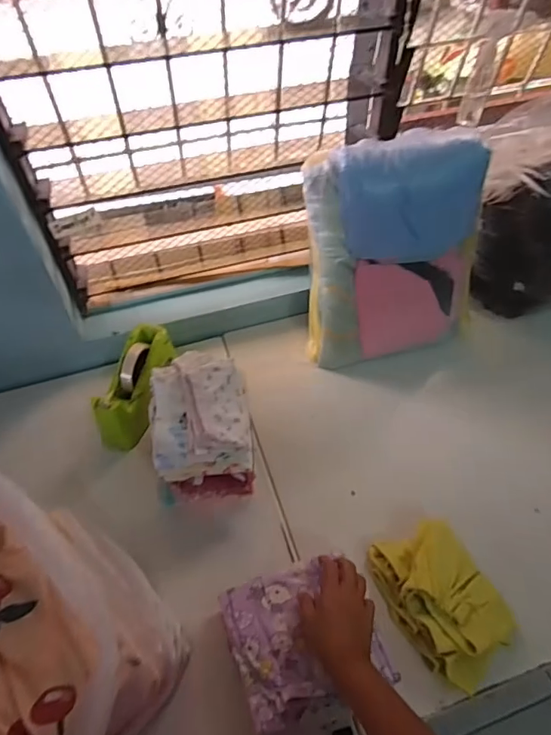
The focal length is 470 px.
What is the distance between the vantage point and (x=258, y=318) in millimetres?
978

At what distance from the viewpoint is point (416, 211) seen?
0.696 meters

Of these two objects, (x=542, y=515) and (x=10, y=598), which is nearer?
(x=10, y=598)

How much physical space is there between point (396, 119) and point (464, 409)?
51.7 centimetres

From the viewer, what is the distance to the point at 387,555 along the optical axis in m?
0.651

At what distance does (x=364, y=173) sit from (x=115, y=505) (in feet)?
2.097

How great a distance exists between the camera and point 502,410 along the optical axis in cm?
82.2

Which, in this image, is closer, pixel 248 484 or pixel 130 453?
pixel 248 484

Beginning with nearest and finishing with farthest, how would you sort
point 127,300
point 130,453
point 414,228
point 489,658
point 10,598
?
point 10,598 → point 489,658 → point 414,228 → point 130,453 → point 127,300

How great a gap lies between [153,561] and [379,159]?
687 mm

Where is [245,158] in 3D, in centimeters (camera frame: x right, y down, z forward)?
(-5.6, -39.3, 88.5)

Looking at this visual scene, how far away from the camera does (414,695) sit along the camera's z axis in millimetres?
726

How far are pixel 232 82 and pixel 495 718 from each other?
1.484 metres

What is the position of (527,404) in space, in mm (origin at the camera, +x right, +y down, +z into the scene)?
(444, 66, 830)

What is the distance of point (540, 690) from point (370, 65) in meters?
1.398

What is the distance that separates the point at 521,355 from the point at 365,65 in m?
0.586

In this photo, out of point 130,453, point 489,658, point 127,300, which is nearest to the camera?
point 489,658

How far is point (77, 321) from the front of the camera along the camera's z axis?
2.858ft

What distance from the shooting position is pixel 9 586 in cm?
39.2

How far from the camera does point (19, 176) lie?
26.31 inches

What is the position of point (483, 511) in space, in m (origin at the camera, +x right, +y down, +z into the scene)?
(0.338, 0.234, 0.765)

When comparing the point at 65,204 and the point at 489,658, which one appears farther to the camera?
the point at 65,204

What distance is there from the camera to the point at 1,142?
629mm
